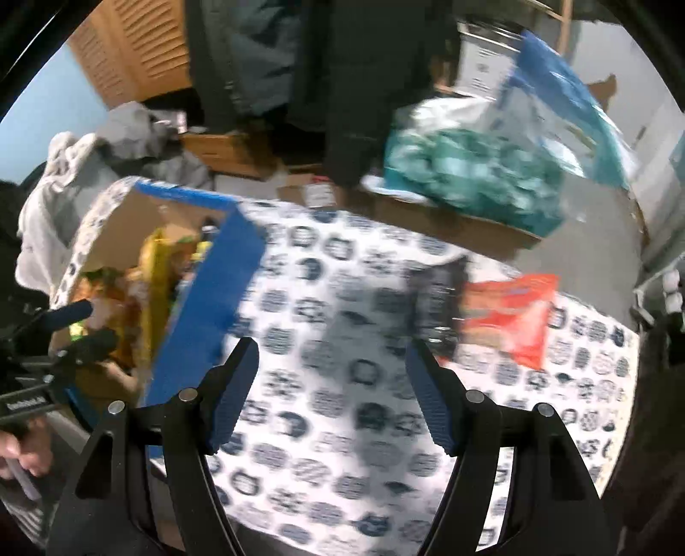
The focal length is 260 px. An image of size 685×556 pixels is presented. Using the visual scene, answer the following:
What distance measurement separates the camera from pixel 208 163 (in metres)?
0.87

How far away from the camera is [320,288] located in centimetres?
30.6

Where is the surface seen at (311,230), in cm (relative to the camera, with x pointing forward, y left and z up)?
(33.4, 2.6, 6.0)

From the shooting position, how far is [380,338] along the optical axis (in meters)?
0.29

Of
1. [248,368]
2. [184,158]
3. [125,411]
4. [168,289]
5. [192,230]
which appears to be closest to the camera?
[125,411]

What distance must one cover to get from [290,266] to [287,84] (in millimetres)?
410

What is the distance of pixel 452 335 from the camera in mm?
218

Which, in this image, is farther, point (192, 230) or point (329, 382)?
point (192, 230)

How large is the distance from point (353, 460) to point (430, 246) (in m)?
0.27

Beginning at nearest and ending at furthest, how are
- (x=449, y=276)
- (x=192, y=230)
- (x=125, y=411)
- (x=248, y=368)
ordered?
(x=125, y=411) < (x=248, y=368) < (x=449, y=276) < (x=192, y=230)

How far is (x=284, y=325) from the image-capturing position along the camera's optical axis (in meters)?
0.29

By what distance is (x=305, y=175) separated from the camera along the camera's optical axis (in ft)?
2.51

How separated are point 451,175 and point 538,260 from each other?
2.034 feet

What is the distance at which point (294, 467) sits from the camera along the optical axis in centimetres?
23.4

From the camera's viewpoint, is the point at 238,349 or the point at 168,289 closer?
the point at 238,349

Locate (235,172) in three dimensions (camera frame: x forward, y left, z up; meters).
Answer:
(0.876, 0.355, 0.387)

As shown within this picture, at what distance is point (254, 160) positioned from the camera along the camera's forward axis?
0.79 m

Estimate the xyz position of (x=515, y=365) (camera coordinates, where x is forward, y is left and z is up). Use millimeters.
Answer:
(257, -229, -110)

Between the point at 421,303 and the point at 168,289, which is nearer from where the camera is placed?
the point at 421,303

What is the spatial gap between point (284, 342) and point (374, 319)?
0.10 metres

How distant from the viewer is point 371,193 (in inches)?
18.13

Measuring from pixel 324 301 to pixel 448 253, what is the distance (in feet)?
0.53

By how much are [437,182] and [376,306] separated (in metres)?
0.20
